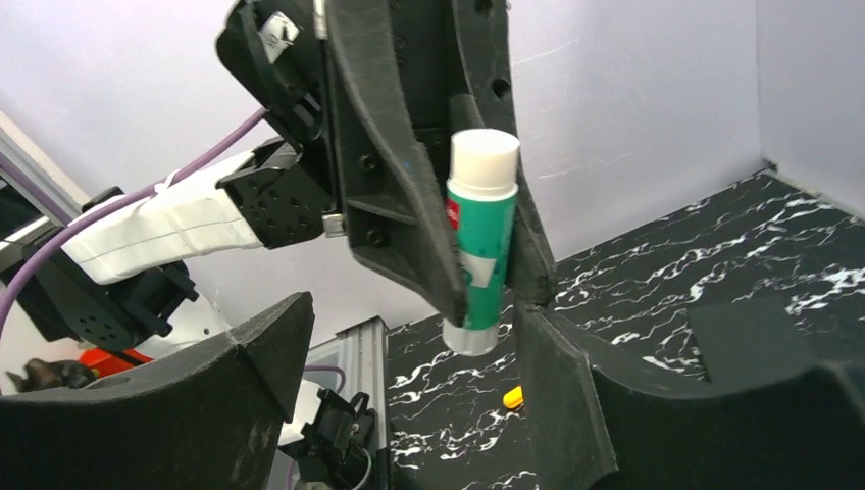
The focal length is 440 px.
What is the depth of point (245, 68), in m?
0.23
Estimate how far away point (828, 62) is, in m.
0.58
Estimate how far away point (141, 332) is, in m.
0.40
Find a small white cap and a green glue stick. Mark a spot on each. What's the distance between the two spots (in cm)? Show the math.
Small white cap: at (469, 342), depth ≈ 14.6 cm
Green glue stick: at (485, 148), depth ≈ 11.5 cm
Gap across the image ≈ 5.7 cm
Depth gap = 14.6 − 11.5 = 3.1 cm
Straight-line distance = √(gap across the image² + depth gap²) = √(5.7² + 3.1²) = 6.5 cm
